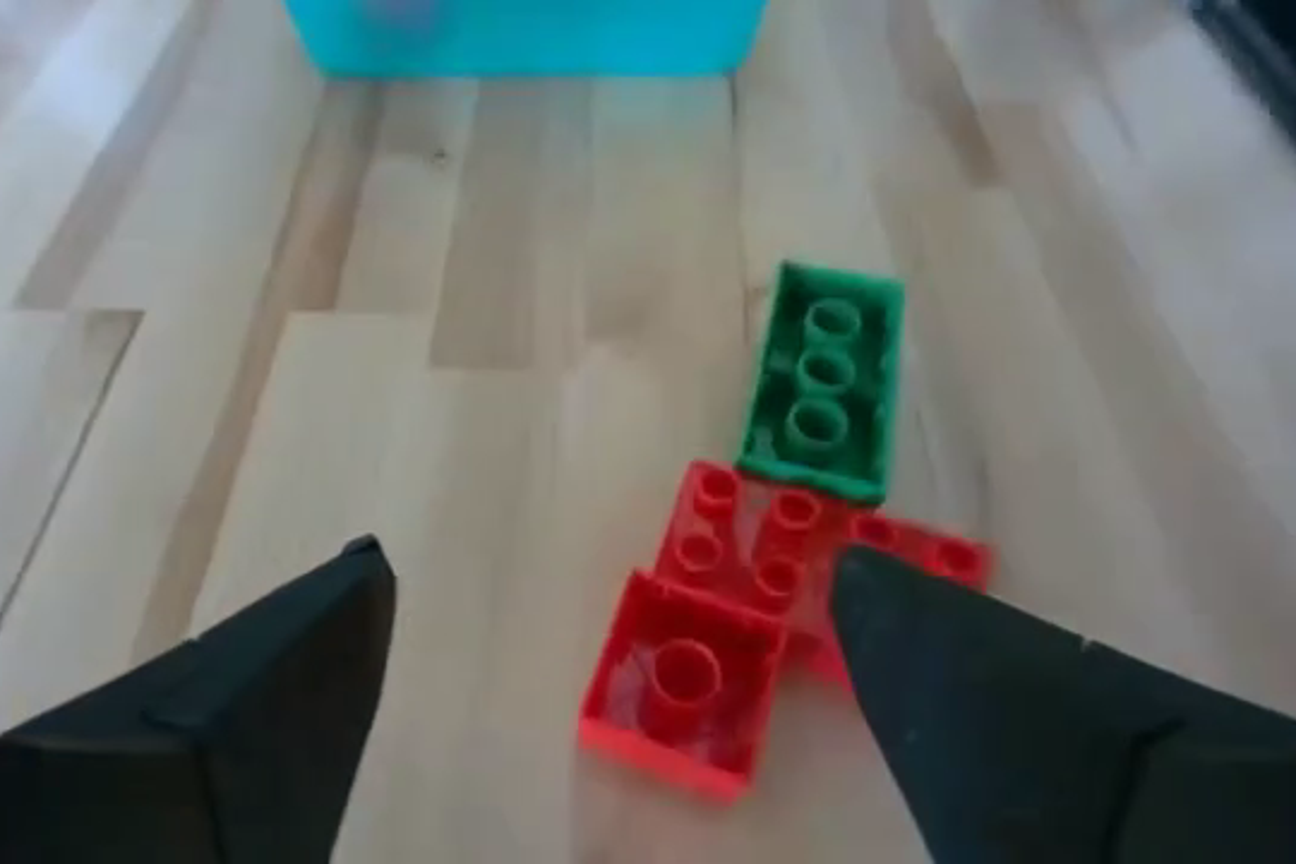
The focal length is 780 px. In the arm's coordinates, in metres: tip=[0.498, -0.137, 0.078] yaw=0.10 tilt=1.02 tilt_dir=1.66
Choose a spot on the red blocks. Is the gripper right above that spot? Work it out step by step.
Red blocks: pixel (699, 649)
Going straight down, the gripper lands at: (598, 698)
Error right in the image ≈ 0.020 m
Error up in the image ≈ 0.009 m
Image right, in the arm's axes = (cos(yaw), sin(yaw)) = (cos(0.10), sin(0.10)) = (0.995, 0.100)
Image up, in the arm's axes = (-sin(yaw), cos(yaw)) = (-0.100, 0.995)
Move = error right * image right + error up * image up = 0.020 * (0.995, 0.100) + 0.009 * (-0.100, 0.995) = (0.019, 0.011) m
Goal = tip + move = (0.498, -0.137) + (0.019, 0.011) = (0.517, -0.126) m
Distance to move = sqrt(0.019^2 + 0.011^2) = 0.022 m
Lined up (within 0.02 m)? 0.022 >= 0.02, so no
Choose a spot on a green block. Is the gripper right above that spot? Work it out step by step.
Green block: pixel (822, 370)
Going straight down, the gripper lands at: (598, 698)
Error right in the image ≈ 0.055 m
Error up in the image ≈ 0.074 m
Image right, in the arm's axes = (cos(yaw), sin(yaw)) = (cos(0.10), sin(0.10)) = (0.995, 0.100)
Image up, in the arm's axes = (-sin(yaw), cos(yaw)) = (-0.100, 0.995)
Move = error right * image right + error up * image up = 0.055 * (0.995, 0.100) + 0.074 * (-0.100, 0.995) = (0.047, 0.079) m
Goal = tip + move = (0.498, -0.137) + (0.047, 0.079) = (0.545, -0.058) m
Distance to move = sqrt(0.047^2 + 0.079^2) = 0.092 m
Lined up (within 0.02 m)? 0.092 >= 0.02, so no
